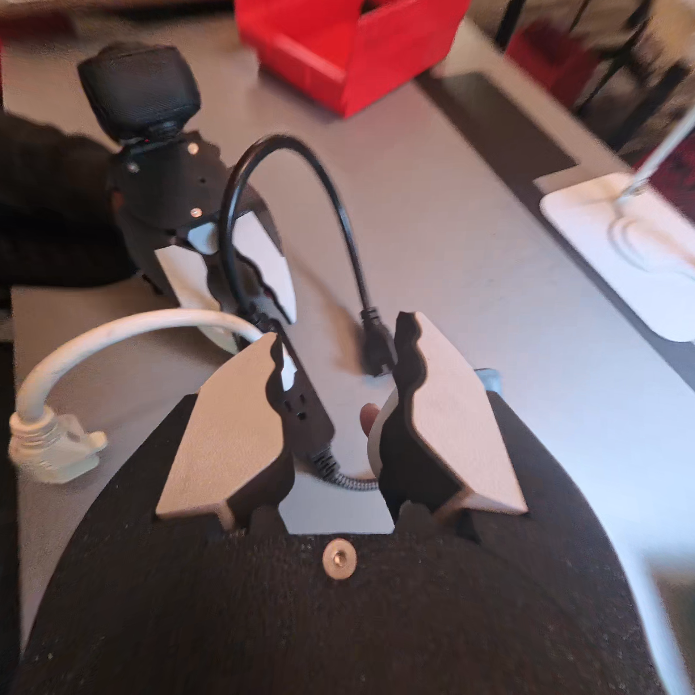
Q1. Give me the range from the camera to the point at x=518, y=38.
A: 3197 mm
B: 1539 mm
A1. B

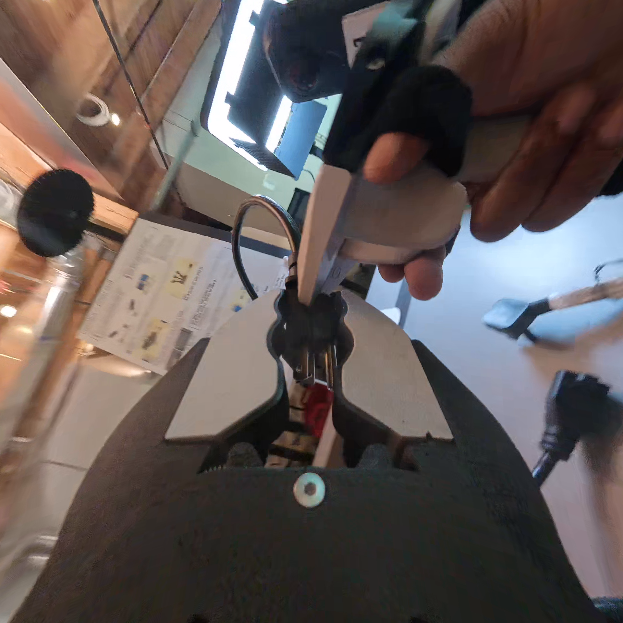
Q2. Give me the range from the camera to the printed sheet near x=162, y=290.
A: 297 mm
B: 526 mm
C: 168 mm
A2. B

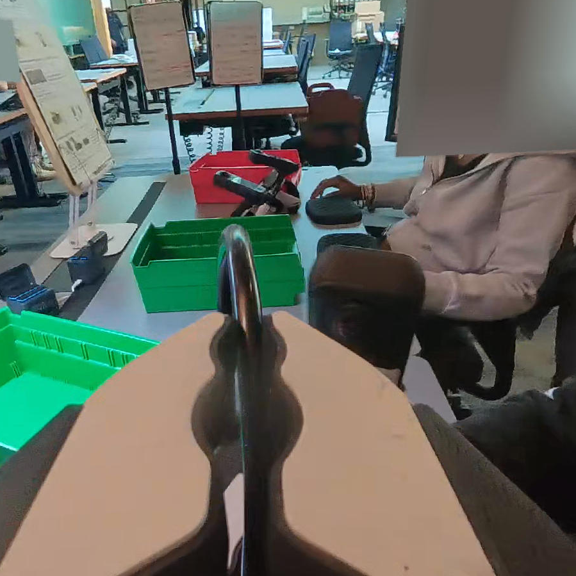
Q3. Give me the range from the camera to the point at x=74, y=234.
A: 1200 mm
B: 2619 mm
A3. A

